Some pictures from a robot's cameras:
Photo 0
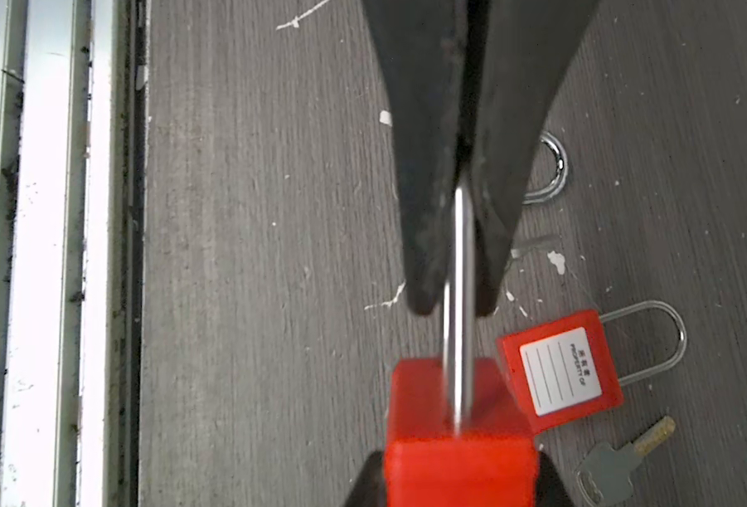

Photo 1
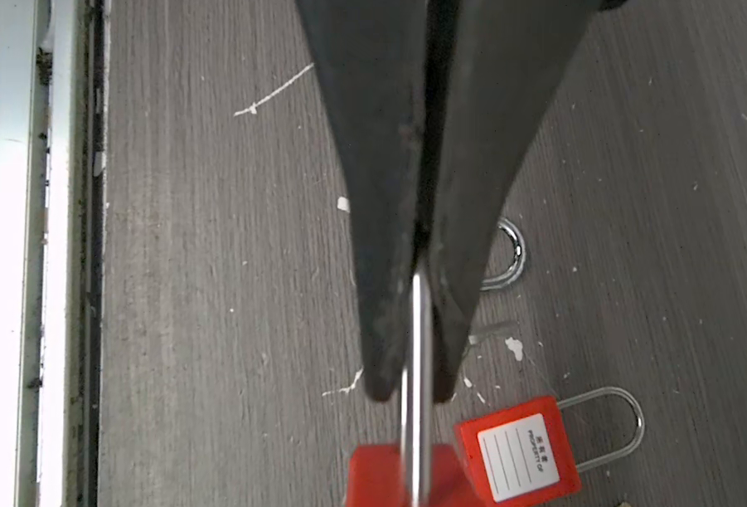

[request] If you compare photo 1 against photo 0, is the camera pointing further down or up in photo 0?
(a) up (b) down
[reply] b
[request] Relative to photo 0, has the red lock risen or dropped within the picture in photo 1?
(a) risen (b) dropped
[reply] b
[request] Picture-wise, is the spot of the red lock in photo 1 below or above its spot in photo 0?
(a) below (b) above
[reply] a
